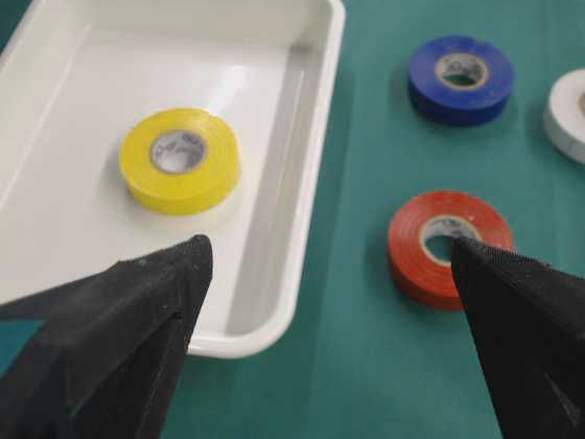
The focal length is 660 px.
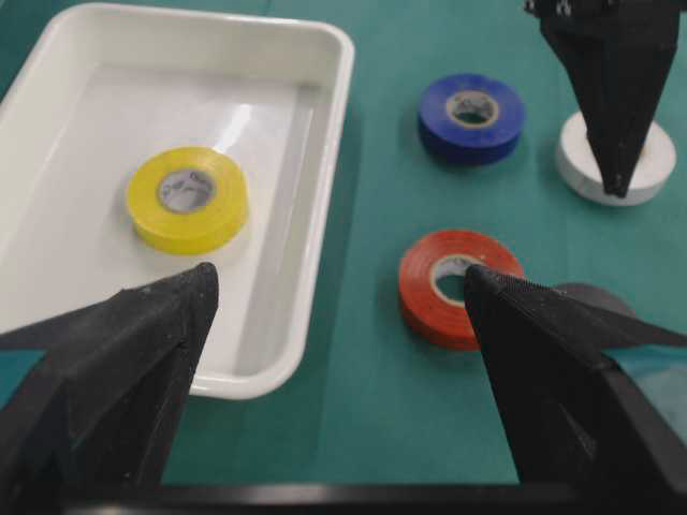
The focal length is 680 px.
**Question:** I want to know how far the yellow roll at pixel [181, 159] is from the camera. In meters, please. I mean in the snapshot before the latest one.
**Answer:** About 0.439 m.

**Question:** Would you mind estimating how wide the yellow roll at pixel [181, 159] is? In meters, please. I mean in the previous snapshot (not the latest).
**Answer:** About 0.074 m.

